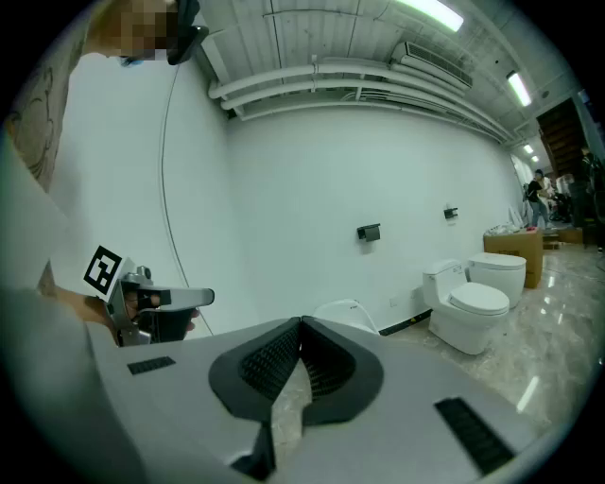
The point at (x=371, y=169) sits 4 feet from the camera.
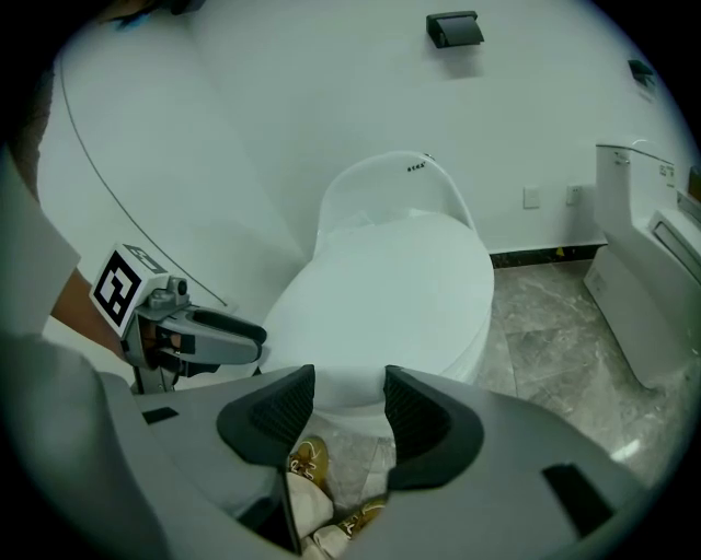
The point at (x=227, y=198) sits 2 feet from the camera.
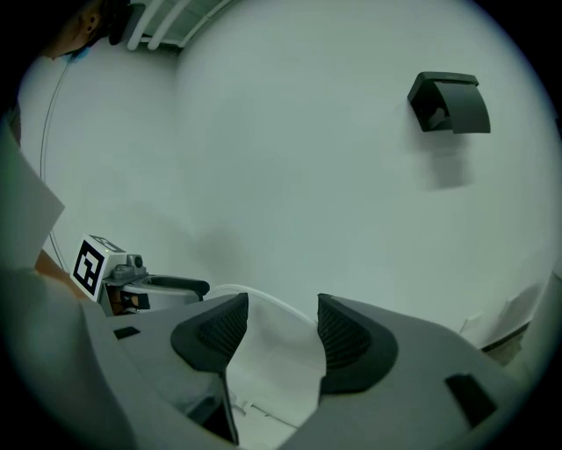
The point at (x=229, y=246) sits 2 feet from the camera.
